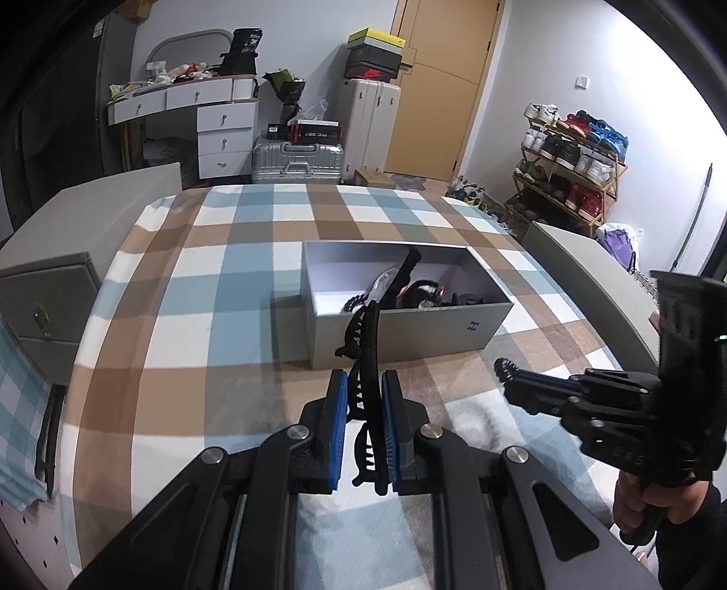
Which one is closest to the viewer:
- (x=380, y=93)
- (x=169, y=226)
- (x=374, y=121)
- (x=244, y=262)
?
(x=244, y=262)

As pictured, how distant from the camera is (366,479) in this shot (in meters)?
0.112

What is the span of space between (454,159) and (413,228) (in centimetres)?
223.9

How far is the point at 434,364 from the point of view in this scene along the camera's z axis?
249 millimetres

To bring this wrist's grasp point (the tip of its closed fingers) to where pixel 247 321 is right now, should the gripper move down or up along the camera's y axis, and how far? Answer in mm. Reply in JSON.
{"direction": "up", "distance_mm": 24}

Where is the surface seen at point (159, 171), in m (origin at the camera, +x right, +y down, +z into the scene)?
(-0.413, -0.280, 0.401)

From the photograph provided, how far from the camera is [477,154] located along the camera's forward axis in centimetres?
203.8

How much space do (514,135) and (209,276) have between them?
2.292 metres

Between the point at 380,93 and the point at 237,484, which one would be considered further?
the point at 380,93

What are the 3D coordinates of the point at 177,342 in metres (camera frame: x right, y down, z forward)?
(-0.168, 0.029, 0.210)

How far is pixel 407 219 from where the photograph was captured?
0.470m

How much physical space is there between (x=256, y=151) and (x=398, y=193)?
3.341ft

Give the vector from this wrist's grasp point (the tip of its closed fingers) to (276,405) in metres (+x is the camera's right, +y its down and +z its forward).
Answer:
(-0.065, 0.036, 0.063)

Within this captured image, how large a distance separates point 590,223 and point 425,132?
1521mm

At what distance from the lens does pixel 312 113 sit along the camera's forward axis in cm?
138.0

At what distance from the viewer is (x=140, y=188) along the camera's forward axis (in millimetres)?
337

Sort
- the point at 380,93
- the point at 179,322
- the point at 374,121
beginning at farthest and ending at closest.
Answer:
the point at 374,121 → the point at 380,93 → the point at 179,322

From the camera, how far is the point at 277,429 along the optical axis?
180 millimetres

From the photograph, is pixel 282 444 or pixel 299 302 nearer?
pixel 282 444

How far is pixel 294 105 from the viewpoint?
142.1cm

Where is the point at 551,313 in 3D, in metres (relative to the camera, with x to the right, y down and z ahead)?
(0.281, 0.005, 0.351)

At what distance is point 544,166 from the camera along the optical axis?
4.328 feet

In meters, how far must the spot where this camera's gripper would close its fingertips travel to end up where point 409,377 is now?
0.113

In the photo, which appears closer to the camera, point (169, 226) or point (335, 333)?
point (335, 333)

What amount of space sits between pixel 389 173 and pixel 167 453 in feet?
7.828

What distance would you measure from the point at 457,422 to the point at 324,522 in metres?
0.130

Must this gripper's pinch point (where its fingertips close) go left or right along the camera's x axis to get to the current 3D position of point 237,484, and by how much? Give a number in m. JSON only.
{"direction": "left", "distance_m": 0.036}
